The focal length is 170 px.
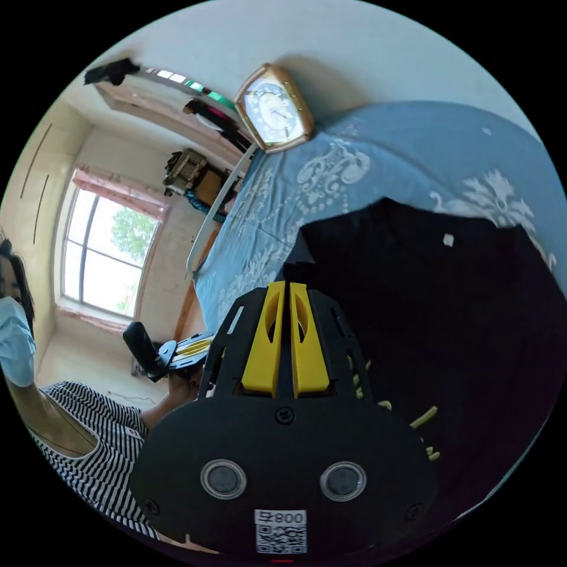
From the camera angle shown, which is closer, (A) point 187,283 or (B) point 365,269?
(B) point 365,269

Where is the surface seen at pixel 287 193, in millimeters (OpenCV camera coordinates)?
(6, -342, 542)

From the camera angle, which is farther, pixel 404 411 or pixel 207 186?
pixel 207 186

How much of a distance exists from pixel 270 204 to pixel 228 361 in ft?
2.150

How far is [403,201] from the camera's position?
24.4 centimetres

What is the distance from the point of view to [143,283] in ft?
9.539

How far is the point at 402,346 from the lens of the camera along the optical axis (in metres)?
0.197

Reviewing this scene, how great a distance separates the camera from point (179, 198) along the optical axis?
2555 millimetres

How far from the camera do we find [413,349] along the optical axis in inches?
7.22

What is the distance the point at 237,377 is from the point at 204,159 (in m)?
2.682

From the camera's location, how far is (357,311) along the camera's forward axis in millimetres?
265

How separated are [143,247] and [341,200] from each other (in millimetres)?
3967

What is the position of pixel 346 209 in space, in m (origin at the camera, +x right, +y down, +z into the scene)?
(0.138, -0.177, 0.336)

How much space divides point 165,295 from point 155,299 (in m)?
0.287

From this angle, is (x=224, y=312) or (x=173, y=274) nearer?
(x=224, y=312)

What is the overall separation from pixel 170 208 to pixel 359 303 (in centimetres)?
366.1

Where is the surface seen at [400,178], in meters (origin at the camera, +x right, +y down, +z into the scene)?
(0.239, -0.229, 0.252)

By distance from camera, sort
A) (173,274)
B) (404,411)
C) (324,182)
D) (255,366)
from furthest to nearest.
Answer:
(173,274)
(324,182)
(404,411)
(255,366)

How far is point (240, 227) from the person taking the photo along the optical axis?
2.482 feet

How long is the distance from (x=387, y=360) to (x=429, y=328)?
0.257 ft

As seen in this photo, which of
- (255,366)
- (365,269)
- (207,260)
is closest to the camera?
(255,366)

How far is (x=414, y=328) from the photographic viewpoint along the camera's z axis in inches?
7.50

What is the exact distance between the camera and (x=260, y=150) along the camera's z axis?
0.833 m
